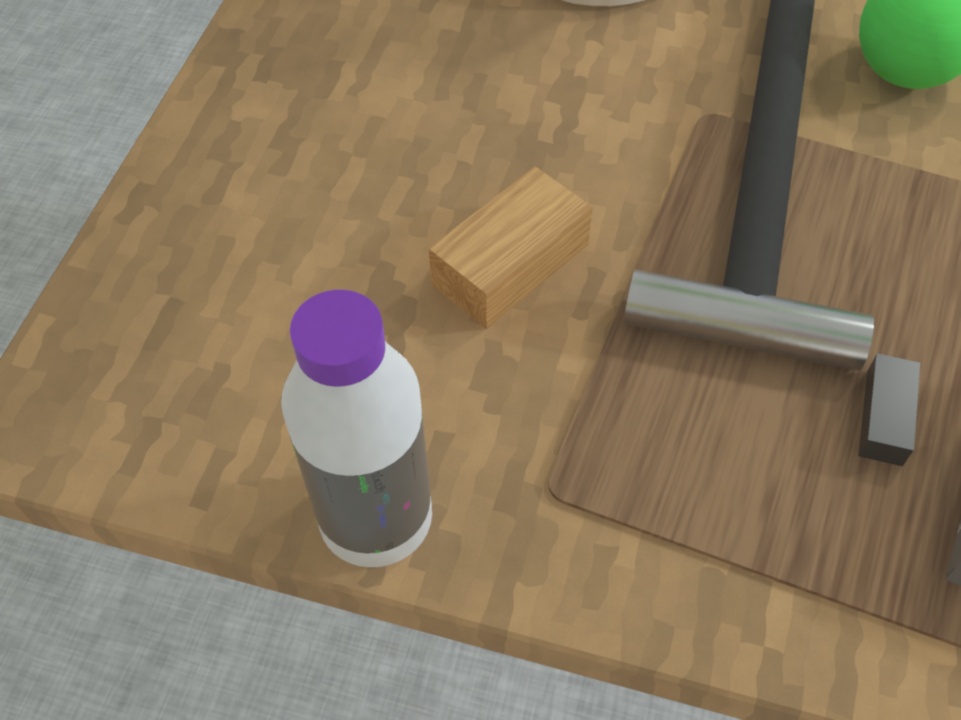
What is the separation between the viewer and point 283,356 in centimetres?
51.8

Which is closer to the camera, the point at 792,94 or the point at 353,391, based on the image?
the point at 353,391

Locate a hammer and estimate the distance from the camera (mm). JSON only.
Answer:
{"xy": [760, 234], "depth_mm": 520}

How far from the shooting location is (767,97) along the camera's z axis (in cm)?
57.3

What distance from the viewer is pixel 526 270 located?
0.518 m

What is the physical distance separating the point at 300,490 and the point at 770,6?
0.386 m

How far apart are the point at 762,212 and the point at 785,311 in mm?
60

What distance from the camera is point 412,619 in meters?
0.460

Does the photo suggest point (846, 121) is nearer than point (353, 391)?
No

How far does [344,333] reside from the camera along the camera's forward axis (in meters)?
0.351

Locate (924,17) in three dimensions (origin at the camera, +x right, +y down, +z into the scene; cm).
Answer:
(22.9, -17.7, 56.2)

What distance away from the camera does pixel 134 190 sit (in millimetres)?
576

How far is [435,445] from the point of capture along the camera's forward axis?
491mm

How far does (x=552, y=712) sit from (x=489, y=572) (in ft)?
2.690

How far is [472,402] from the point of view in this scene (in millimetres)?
503

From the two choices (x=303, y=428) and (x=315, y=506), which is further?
(x=315, y=506)

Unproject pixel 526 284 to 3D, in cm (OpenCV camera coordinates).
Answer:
(2.2, -3.7, 52.8)

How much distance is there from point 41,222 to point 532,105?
1.212 meters

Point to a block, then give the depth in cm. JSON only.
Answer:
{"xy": [890, 410], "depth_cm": 47.8}
